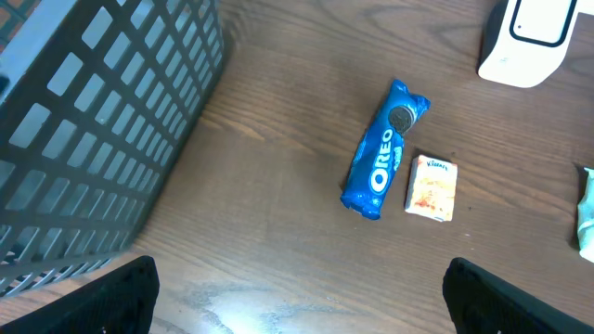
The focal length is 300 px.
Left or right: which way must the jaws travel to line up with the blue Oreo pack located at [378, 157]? right
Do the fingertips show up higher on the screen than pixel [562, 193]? no
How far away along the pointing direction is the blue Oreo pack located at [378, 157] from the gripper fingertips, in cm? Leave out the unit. 28.2
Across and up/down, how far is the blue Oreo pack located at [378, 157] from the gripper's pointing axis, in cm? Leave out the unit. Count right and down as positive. 10.1, 8.5
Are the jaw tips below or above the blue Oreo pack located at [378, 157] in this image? below
